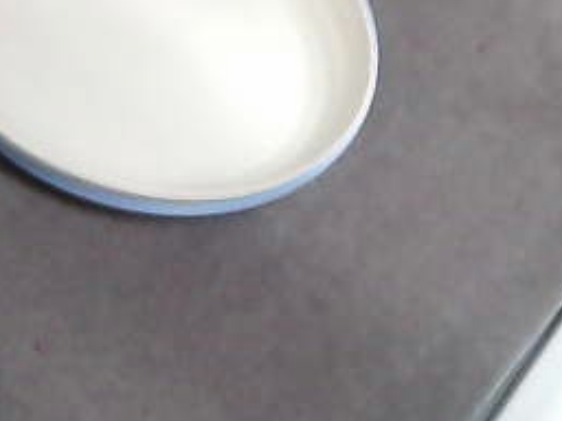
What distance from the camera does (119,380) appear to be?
14.81 inches

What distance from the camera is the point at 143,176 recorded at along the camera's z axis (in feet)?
1.362

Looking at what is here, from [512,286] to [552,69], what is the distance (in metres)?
0.135

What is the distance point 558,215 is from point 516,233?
26mm

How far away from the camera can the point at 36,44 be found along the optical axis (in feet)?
1.422

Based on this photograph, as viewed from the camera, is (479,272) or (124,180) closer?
(124,180)

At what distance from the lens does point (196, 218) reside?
0.421m

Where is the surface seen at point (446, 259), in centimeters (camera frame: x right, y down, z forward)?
(7.4, 2.2, 44.4)

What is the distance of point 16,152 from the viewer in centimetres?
39.5

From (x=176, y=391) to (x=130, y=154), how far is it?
0.104 metres

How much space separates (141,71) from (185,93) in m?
0.021

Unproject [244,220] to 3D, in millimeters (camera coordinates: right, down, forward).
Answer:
(-16, 4, 427)

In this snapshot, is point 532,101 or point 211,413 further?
point 532,101

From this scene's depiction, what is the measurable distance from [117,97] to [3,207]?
0.232ft

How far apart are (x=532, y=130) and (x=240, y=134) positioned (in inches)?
6.02

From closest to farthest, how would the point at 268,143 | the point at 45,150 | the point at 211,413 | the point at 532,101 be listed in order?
1. the point at 211,413
2. the point at 45,150
3. the point at 268,143
4. the point at 532,101

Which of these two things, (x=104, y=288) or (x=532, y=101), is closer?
(x=104, y=288)

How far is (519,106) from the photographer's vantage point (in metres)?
0.501

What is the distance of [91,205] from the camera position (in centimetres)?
41.0

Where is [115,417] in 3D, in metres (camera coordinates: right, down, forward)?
(-0.062, 0.078, 0.368)

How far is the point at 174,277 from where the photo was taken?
0.404 metres

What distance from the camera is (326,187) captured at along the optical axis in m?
0.447

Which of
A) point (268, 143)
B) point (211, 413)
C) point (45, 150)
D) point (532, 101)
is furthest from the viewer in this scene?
point (532, 101)
